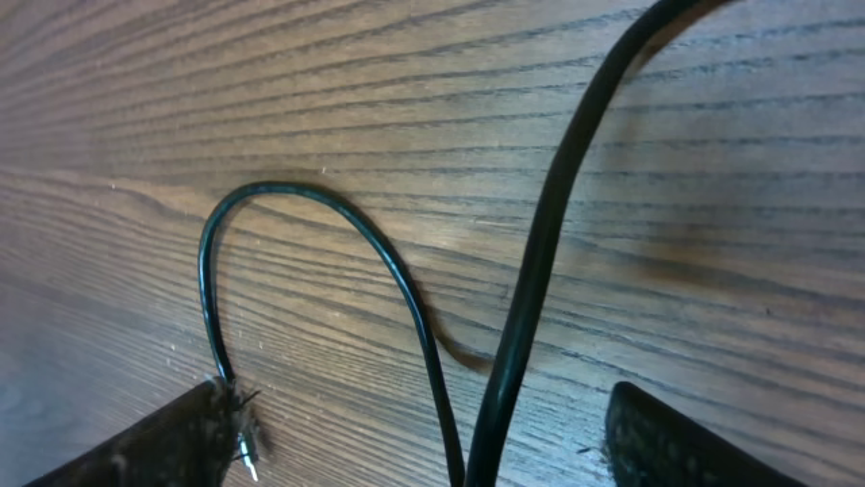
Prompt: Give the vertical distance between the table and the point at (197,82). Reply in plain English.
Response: It's 0.0 cm up.

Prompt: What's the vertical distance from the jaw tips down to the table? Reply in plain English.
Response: I'd estimate 5.7 cm.

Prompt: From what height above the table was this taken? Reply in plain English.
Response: It's 13.4 cm up.

